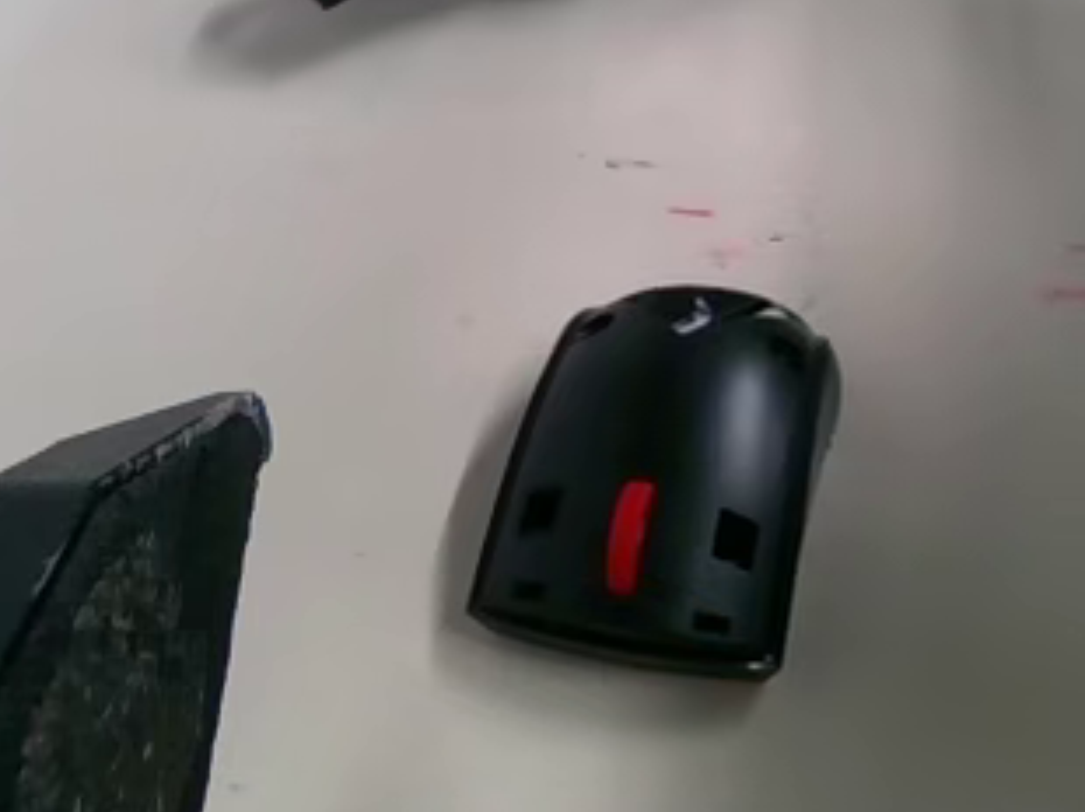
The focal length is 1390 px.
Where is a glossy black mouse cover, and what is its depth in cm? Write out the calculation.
Position in the image: (645, 537)
Edges: (515, 441), (805, 504)
Apparent size = sqrt((805 - 515)^2 + (504 - 441)^2) = 297 px
True size: about 5.6 cm
Distance from the camera = focal length * true size / apparent size = 1390 * 5.6 / 297 = 26.2 cm
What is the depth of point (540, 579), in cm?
24.0
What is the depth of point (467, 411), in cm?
30.9
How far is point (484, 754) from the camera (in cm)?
23.6
